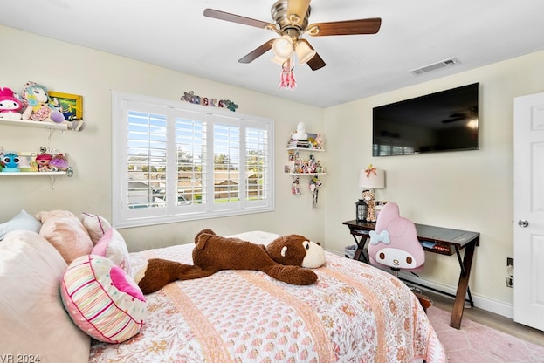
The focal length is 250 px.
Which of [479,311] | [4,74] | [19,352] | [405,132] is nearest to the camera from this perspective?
[19,352]

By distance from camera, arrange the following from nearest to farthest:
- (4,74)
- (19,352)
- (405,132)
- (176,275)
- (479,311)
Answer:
(19,352) → (176,275) → (4,74) → (479,311) → (405,132)

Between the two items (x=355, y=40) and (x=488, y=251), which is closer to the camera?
(x=355, y=40)

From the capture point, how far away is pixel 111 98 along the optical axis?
2244mm

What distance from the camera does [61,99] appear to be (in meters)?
2.01

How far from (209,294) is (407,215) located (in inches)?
107

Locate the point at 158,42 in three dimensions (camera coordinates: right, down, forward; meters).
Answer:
(-0.94, -1.15, 2.05)

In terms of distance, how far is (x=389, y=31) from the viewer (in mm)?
1905

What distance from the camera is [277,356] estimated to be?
97 cm

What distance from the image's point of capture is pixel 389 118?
320cm

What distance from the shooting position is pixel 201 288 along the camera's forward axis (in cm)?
137

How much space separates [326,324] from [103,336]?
2.90 feet

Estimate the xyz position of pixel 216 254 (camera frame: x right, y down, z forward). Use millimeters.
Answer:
(-362, 479, 1634)

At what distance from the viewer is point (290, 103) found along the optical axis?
3.61 m

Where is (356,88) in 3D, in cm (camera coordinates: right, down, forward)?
(106, -117, 315)

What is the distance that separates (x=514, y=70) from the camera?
235 centimetres

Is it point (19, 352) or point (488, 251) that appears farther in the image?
point (488, 251)

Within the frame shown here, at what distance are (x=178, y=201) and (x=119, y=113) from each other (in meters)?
1.00

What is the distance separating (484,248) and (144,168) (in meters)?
3.48

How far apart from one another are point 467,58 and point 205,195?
9.60ft

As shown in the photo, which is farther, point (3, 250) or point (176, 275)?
point (176, 275)

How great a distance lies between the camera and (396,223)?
2.38 m

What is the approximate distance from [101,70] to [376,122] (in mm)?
3112
